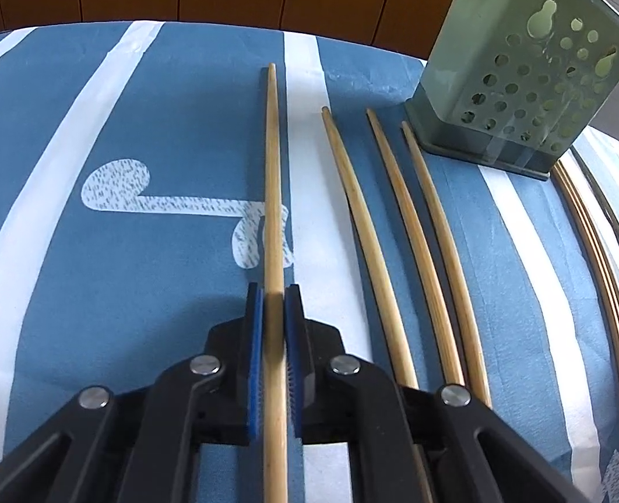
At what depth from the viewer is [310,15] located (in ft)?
3.597

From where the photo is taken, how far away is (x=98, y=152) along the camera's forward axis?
151 mm

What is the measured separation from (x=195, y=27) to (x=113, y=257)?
0.218 meters

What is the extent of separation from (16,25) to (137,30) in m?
1.317

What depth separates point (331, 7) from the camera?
107.5 cm

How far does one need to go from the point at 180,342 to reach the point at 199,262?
0.033m

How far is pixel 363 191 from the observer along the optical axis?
178 mm

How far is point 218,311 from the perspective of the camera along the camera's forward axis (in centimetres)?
12.6

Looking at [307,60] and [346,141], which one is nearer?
[346,141]

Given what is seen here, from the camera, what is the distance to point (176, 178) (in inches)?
6.07

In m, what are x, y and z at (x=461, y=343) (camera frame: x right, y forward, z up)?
(0.066, 0.142, -0.041)

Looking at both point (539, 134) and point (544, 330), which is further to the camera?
point (539, 134)

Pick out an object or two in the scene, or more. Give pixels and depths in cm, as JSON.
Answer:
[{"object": "bamboo chopstick", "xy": [273, 178], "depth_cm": 16.3}, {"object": "green perforated utensil holder", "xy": [530, 87], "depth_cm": 16.8}, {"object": "blue striped cloth", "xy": [10, 209], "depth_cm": 12.1}]

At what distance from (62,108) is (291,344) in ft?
0.618

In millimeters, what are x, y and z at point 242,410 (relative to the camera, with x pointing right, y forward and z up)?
(-13, 69, -33)

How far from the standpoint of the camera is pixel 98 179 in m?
0.142

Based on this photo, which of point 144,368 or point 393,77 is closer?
point 144,368

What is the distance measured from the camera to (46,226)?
0.123 metres
